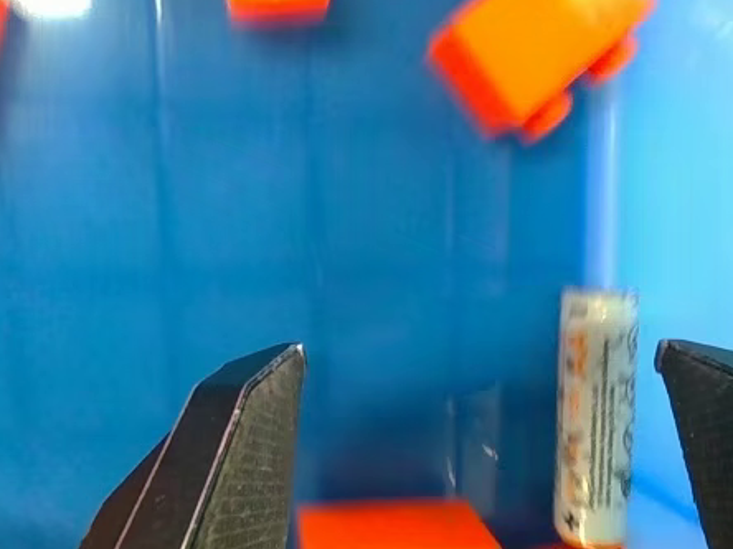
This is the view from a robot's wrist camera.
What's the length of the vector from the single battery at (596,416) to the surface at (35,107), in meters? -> I get 0.112 m.
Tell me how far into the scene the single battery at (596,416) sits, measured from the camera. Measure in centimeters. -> Looks like 11.8 cm.
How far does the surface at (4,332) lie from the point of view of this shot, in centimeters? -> That's 10.9 cm.
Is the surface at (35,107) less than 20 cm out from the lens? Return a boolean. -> true
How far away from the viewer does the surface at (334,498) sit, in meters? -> About 0.125 m from the camera.
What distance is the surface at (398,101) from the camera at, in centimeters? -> Roughly 12.1 cm from the viewpoint.
